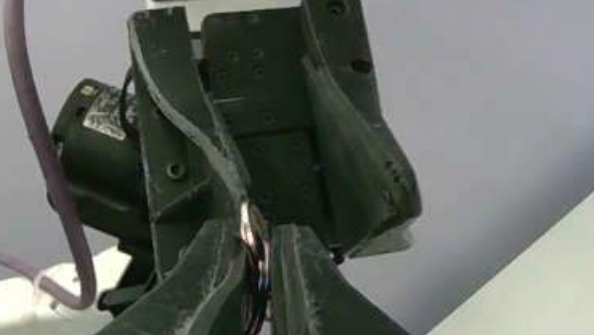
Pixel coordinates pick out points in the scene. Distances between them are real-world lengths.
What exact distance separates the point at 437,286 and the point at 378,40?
30.5 centimetres

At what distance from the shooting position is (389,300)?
2.757ft

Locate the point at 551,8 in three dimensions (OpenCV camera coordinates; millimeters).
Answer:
(271, -170, 748)

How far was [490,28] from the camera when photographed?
2.452ft

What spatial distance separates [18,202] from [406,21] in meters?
0.460

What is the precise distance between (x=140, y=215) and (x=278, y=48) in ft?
0.372

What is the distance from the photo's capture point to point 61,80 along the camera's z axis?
0.700 m

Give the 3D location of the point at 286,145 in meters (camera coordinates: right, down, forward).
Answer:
(-0.004, -0.008, 0.254)

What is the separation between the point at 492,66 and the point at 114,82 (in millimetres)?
402

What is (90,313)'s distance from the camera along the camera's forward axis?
15.42 inches

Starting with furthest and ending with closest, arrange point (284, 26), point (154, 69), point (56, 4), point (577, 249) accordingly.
point (577, 249)
point (56, 4)
point (284, 26)
point (154, 69)

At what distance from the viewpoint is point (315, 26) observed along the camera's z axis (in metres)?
0.254

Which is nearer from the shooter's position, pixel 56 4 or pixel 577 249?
pixel 56 4

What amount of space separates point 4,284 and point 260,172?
0.277 m

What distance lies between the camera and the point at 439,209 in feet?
2.655

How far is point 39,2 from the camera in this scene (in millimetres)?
673

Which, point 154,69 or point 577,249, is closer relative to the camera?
point 154,69

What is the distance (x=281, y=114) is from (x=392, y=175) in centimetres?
8.5

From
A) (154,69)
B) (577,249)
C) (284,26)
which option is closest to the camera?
(154,69)

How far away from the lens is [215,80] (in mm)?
259

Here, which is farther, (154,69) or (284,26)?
(284,26)

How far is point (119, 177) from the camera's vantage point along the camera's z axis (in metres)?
0.319

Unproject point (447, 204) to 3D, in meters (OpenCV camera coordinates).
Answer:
(0.171, 0.042, 0.805)
